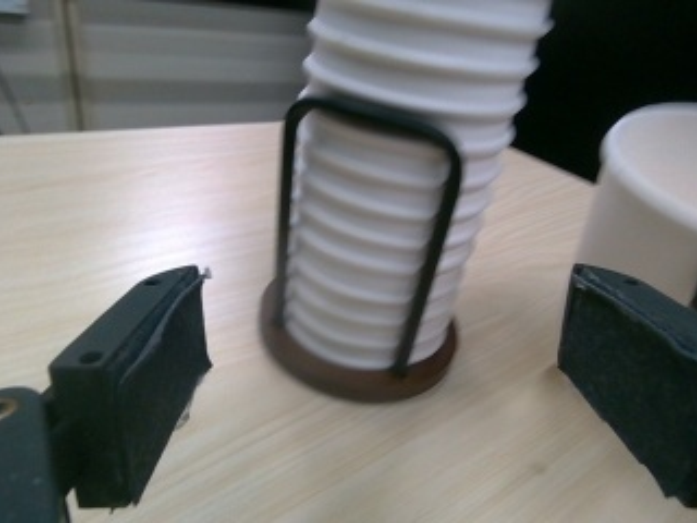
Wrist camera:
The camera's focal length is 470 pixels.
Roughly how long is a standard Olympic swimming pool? A standard Olympic swimming pool is 50 metres long.
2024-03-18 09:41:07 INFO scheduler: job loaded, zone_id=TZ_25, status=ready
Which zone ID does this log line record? TZ_25
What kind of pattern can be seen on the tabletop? The tabletop has a light wood-grain pattern.
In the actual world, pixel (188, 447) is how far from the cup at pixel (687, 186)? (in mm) Approx. 230 mm
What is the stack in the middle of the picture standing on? It is standing on a round brown base with a black frame, which sits on the table.
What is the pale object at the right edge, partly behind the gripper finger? A white cup
